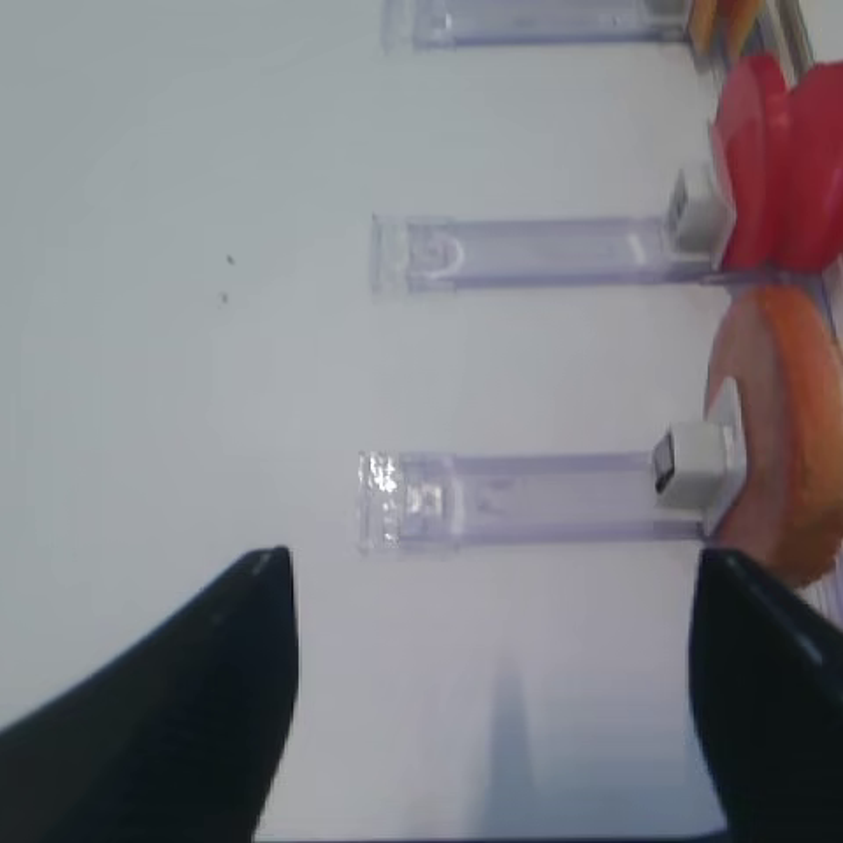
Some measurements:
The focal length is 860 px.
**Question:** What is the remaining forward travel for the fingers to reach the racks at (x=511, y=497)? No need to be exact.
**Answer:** 18cm

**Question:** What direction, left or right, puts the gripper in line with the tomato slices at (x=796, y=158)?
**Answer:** right

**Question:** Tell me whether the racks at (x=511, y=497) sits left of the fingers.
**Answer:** no

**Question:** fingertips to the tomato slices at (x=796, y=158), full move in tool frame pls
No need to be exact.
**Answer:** right 11cm; up 3cm; forward 21cm

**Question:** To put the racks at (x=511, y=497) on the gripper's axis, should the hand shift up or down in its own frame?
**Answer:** down

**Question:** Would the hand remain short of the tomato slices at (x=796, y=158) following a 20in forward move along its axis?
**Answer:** no

